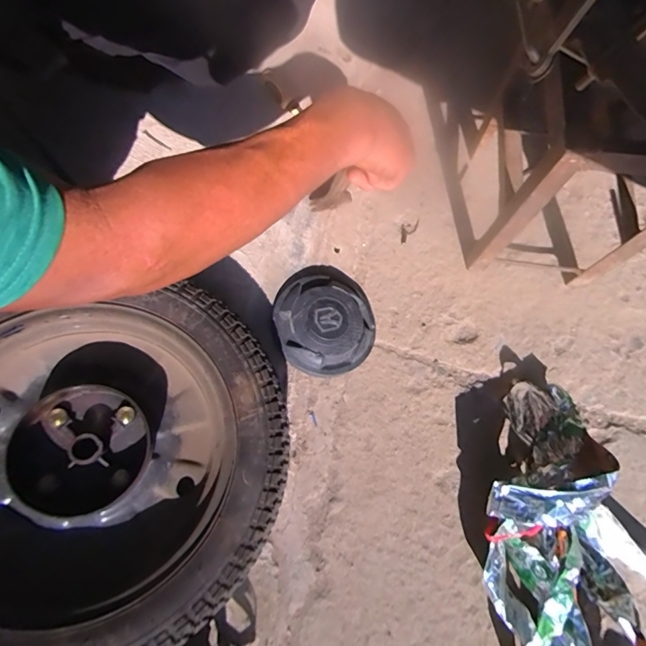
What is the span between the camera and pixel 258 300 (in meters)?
0.604

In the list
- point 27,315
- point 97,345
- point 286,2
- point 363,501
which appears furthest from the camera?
point 363,501

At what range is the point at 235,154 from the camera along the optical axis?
0.272 metres

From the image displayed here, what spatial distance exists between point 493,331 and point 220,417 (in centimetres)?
45.9

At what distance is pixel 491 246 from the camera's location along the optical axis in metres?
0.607

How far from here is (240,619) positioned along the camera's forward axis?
48.8cm

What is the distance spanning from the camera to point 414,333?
64.2 centimetres

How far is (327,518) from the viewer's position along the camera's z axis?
1.787 feet

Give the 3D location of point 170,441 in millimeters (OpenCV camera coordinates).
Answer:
(-193, 150, 488)

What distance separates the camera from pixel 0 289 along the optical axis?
0.196 m

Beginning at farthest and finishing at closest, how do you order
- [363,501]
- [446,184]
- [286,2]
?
[446,184] > [363,501] > [286,2]

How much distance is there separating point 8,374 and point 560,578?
27.21 inches

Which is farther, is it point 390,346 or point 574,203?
point 574,203

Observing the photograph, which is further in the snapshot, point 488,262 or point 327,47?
point 327,47

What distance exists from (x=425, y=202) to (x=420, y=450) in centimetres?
44.6

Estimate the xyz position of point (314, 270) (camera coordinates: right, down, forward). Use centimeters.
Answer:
(-1.4, -8.9, 65.3)

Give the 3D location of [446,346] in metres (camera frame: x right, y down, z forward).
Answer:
(0.203, 0.039, 0.636)

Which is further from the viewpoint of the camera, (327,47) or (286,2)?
(327,47)

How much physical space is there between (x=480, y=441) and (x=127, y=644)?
49.8 cm

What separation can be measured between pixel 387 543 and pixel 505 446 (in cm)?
22.8

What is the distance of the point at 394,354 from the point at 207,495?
1.112 feet

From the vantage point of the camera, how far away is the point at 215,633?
1.598 feet

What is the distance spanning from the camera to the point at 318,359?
57.7 centimetres
